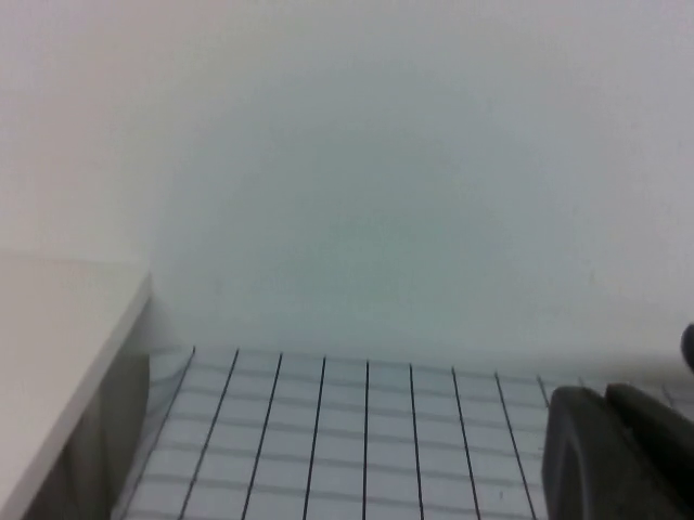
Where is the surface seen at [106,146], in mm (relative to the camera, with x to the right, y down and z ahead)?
(-219, -114, 612)

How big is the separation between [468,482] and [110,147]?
444 mm

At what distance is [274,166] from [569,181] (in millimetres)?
280

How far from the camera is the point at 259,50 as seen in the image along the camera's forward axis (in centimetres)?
57.1

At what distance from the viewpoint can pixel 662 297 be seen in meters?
0.682

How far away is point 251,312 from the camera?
2.278 feet

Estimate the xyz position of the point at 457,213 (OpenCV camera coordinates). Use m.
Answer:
(0.112, -0.054, 0.641)

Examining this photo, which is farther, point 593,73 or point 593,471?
point 593,73

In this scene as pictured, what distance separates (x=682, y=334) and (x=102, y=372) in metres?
0.581

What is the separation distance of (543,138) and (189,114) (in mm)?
325

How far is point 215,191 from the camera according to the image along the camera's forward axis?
2.071ft

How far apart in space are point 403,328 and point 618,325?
22.6cm

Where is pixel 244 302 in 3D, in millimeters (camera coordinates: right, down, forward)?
(-104, 35, 689)

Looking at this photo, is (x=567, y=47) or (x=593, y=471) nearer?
(x=593, y=471)

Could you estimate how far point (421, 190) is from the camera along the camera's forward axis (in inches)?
24.75

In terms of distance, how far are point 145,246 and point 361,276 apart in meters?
0.220

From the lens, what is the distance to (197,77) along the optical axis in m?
0.582

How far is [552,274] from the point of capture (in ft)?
2.202

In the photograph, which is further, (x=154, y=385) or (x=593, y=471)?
(x=154, y=385)

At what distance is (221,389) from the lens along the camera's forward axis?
64.7 centimetres

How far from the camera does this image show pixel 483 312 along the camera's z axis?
69.2 centimetres
